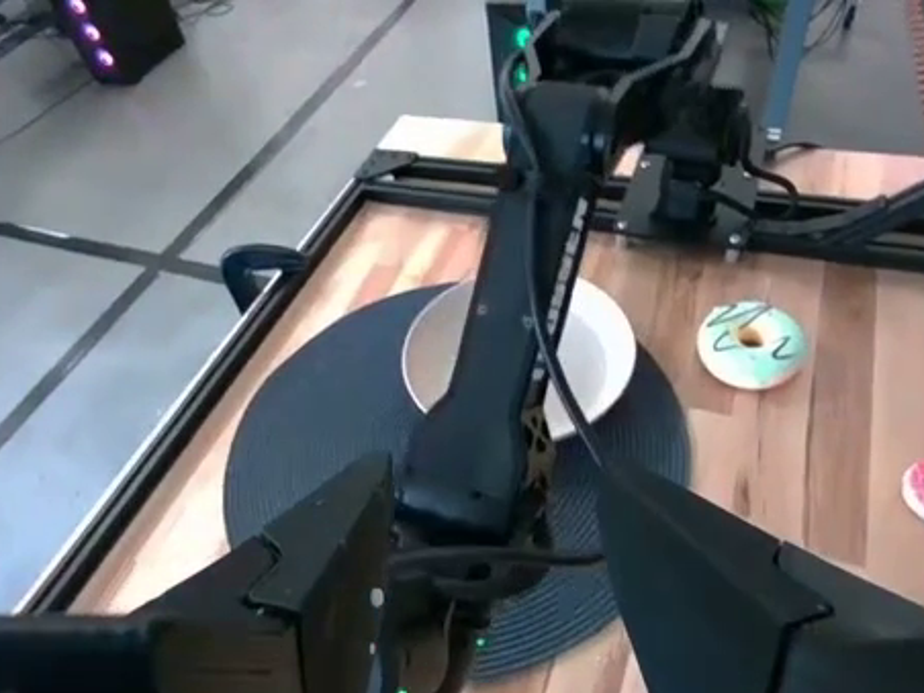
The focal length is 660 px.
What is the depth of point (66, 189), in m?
2.632
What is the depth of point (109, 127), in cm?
294.3
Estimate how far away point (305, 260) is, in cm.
71.7
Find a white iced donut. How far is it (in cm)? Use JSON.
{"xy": [751, 336], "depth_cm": 55.4}
